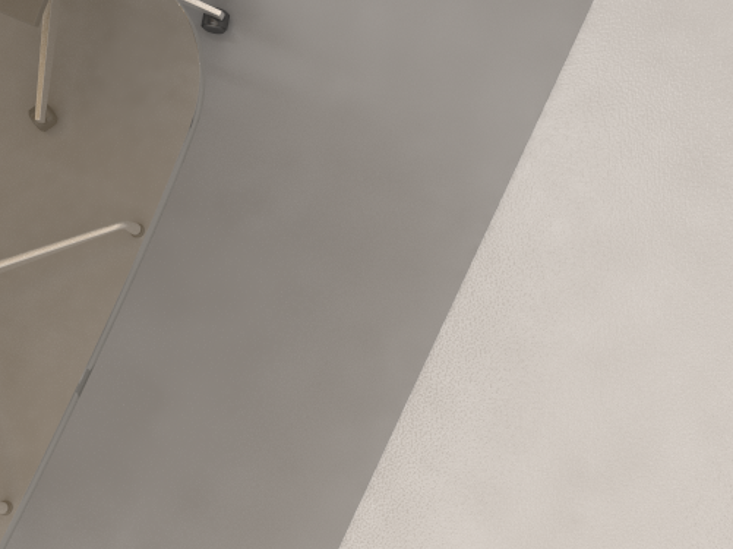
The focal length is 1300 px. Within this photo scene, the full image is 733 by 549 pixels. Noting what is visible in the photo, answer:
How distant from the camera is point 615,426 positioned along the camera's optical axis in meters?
2.56

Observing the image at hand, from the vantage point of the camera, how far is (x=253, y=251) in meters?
2.72

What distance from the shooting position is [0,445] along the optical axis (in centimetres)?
198

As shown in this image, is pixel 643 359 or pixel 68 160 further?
pixel 643 359

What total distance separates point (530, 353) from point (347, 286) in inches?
15.7

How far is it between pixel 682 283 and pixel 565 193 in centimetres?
30

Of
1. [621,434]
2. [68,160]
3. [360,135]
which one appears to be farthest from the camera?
[360,135]

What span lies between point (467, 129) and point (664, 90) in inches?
16.0

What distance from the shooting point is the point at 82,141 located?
2044 millimetres

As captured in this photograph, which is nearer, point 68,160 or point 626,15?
point 68,160

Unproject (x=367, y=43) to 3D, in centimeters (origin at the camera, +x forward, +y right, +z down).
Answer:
(276, 0, -49)

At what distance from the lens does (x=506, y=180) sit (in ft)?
8.77

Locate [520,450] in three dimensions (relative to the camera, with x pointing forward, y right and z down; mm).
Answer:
(2583, 307, 351)

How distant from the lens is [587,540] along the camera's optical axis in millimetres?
2535

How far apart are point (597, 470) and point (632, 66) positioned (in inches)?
32.5

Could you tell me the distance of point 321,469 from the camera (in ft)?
8.62

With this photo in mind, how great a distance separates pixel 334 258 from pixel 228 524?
590 millimetres

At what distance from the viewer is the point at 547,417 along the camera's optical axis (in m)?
2.59

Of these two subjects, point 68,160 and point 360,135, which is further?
point 360,135

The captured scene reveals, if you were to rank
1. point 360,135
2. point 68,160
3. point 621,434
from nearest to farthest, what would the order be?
1. point 68,160
2. point 621,434
3. point 360,135

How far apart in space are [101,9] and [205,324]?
2.71 feet

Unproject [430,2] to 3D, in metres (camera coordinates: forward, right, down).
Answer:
(2.76, 0.13, -0.57)

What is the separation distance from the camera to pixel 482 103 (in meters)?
2.71
